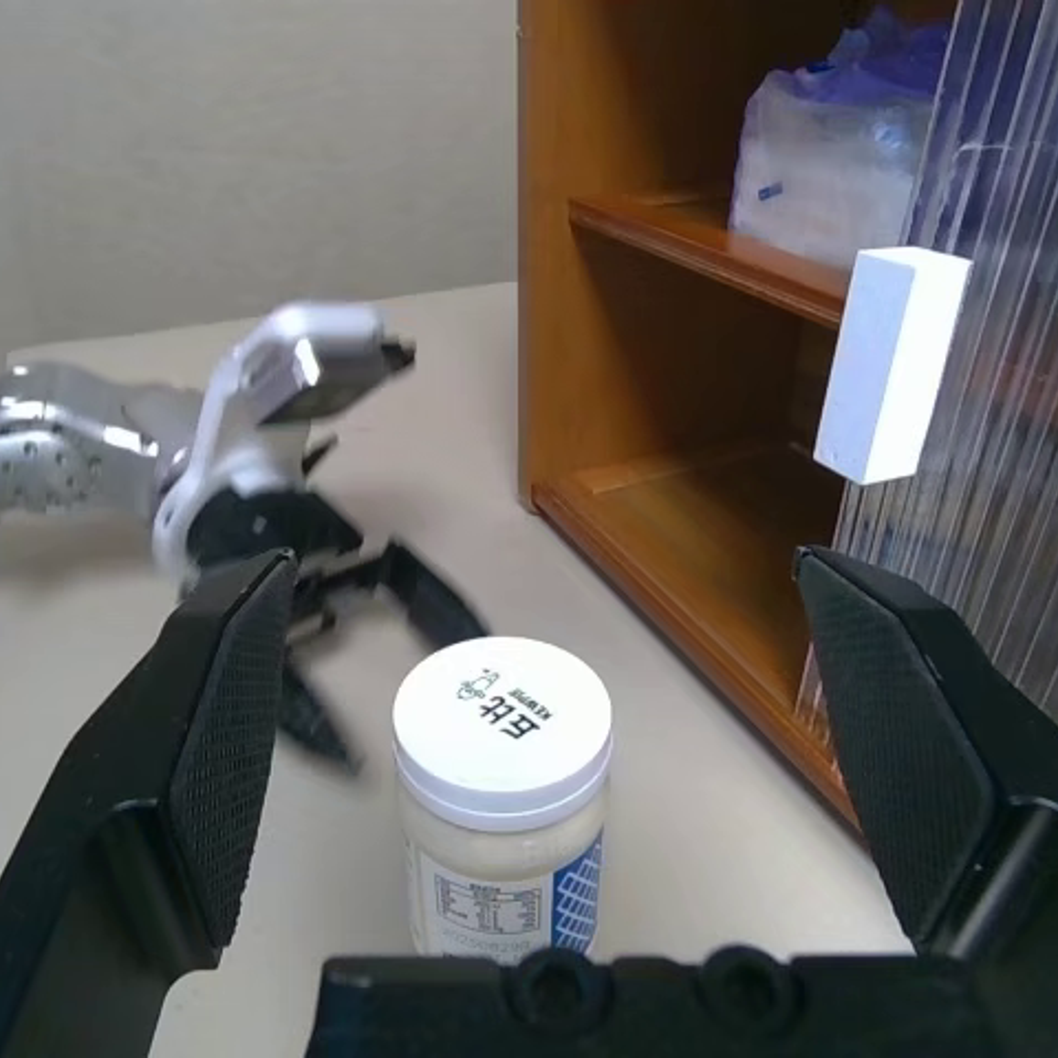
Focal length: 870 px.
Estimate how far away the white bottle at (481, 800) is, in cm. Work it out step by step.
True size ≈ 4.9 cm
Endpoints: (400, 806), (605, 793)
Apparent size = sqrt((605 - 400)^2 + (806 - 793)^2) = 205 px
Depth = focal length * true size / apparent size = 870 * 4.9 / 205 = 20.8 cm
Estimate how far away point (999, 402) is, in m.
0.208
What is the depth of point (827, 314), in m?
0.261
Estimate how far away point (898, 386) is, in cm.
21.1
